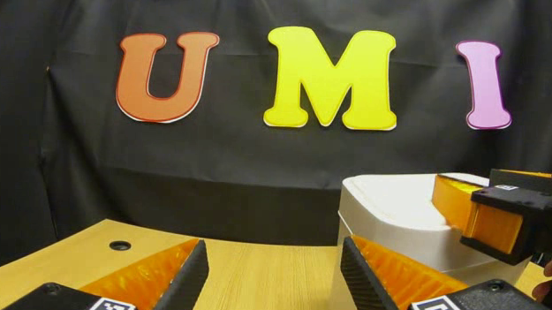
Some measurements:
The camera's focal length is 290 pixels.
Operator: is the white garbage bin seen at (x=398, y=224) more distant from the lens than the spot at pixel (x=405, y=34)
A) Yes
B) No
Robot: B) No
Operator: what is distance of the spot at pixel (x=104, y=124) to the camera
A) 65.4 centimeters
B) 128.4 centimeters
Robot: A) 65.4 centimeters
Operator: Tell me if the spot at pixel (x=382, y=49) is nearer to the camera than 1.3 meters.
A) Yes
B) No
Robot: A) Yes
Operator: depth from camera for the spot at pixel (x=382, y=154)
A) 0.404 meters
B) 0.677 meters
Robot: B) 0.677 meters
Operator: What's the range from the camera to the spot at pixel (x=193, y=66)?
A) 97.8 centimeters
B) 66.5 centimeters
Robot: B) 66.5 centimeters
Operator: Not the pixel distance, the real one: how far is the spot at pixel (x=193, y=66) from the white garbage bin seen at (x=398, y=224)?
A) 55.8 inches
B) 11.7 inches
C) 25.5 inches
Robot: C) 25.5 inches
